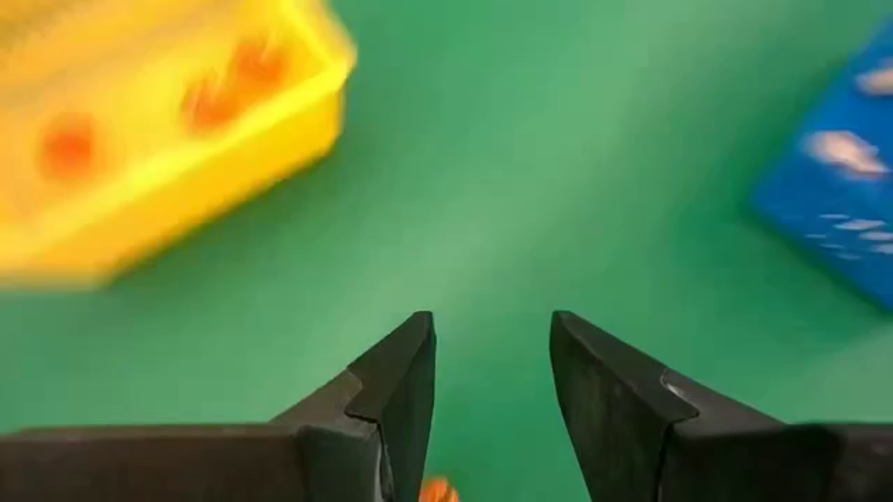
Is the yellow tray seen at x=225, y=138 to your left, gripper-wise? True or false? True.
What's the camera's distance to the yellow tray? Report lengths in centimeters. Reply in plain English. Approximately 15.3 cm.
